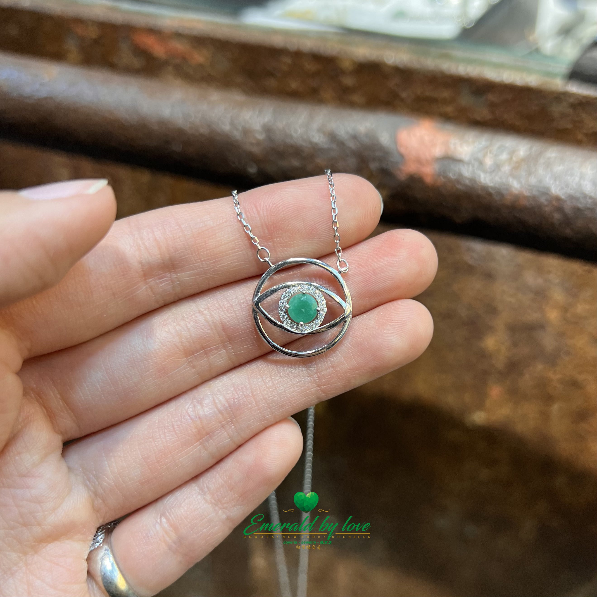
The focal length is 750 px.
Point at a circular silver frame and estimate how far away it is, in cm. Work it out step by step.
Position in the image: (293, 329)
Endpoints: (253, 295), (351, 318)
Size in pixels = √((351 - 253)² + (318 - 295)²) = 101 px
Real size ≈ 1.8 cm
Depth = focal length · real size / size in pixels = 750 · 1.8 / 101 = 13.4 cm
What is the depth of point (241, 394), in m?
0.134
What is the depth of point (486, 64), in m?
0.164
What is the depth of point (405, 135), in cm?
14.0
